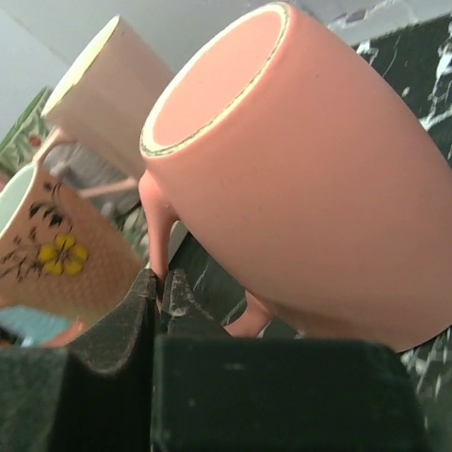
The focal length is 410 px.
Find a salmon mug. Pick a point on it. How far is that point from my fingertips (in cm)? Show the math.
Where the fingertips would meet: pixel (162, 278), depth ≈ 14.9 cm
Salmon mug: pixel (326, 209), depth ≈ 10.2 cm
Forward = object depth - fingertip depth = 10.2 - 14.9 = -4.7 cm
Right of the fingertips ≈ 4.3 cm
Down from the fingertips ≈ -2.3 cm
Straight-line distance = √(forward² + right² + down²) = √((-4.7)² + 4.3² + (-2.3)²) = 6.8 cm
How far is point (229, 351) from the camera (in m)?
0.03
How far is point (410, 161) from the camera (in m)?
0.10
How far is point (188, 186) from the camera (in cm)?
10.8
